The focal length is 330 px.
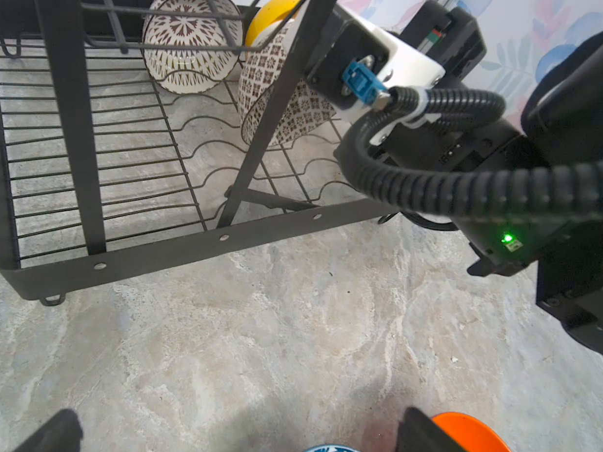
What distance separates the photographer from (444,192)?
0.093m

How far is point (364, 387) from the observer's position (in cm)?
32.1

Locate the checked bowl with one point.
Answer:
[290,109]

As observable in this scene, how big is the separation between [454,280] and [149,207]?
14.65 inches

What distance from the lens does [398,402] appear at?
0.331 metres

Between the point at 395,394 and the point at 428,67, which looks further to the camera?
the point at 395,394

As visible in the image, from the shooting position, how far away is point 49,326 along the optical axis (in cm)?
22.0

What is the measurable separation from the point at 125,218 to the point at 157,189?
0.045 metres

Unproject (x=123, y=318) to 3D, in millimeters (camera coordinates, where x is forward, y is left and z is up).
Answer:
(248, 148, -72)

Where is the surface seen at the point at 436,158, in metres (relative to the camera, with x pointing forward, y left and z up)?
(0.219, -0.079, 0.038)

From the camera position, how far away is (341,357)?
0.325m

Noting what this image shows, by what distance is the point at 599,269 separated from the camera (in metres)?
0.193

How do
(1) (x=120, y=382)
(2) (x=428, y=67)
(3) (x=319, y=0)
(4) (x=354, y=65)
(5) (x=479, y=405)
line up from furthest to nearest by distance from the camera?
(5) (x=479, y=405)
(1) (x=120, y=382)
(2) (x=428, y=67)
(4) (x=354, y=65)
(3) (x=319, y=0)

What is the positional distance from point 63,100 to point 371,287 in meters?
0.336

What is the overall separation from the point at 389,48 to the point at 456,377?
0.330 m

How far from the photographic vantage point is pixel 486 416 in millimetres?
370

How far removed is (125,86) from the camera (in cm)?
35.1

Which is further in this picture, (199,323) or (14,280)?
(199,323)
